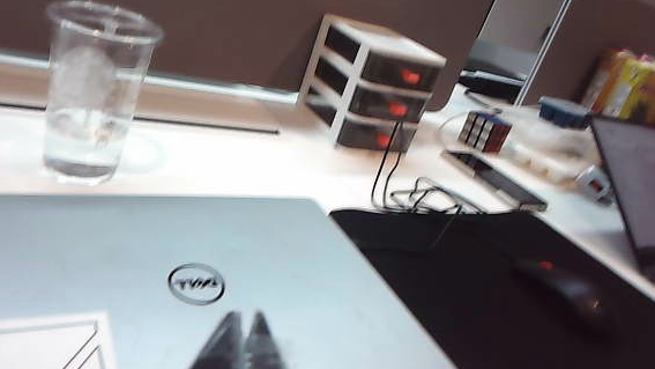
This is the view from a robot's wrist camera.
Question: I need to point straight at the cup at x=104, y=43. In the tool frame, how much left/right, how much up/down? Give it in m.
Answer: left 0.147 meters, down 0.068 meters

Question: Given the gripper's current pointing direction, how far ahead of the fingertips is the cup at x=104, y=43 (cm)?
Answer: ~32.9 centimeters

